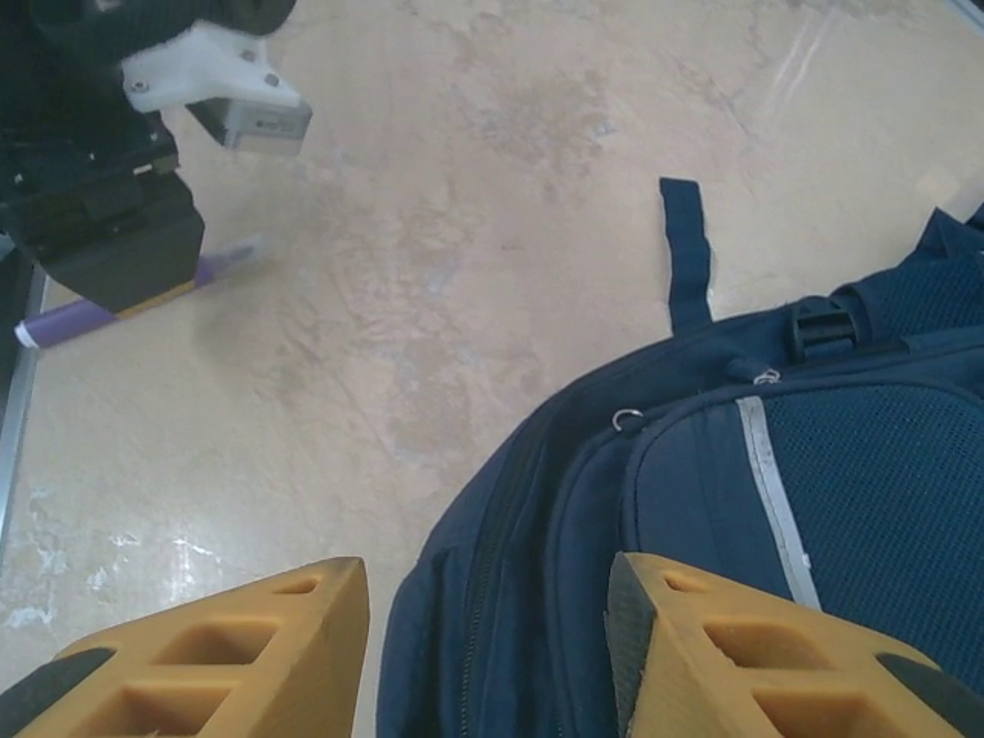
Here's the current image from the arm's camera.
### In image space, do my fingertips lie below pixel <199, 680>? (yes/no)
No.

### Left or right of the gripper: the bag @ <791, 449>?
Right, that's it.

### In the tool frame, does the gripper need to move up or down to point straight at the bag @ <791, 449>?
In the tool frame, the vertical direction toward the bag @ <791, 449> is down.

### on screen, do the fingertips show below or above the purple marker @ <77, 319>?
In the photo, the fingertips are below the purple marker @ <77, 319>.

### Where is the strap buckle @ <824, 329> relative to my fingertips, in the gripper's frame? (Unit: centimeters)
In the end effector's frame, the offset from the fingertips to the strap buckle @ <824, 329> is 15.4 centimeters to the right, 3.9 centimeters down and 19.2 centimeters forward.

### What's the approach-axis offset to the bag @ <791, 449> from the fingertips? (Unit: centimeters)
Around 11.5 centimeters forward.

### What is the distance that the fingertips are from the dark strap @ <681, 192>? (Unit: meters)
My estimate: 0.351 meters.

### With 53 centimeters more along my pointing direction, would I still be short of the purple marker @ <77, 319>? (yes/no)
no

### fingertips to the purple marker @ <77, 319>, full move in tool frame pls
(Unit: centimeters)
Move 22.0 centimeters to the left, 4.8 centimeters down and 22.2 centimeters forward.

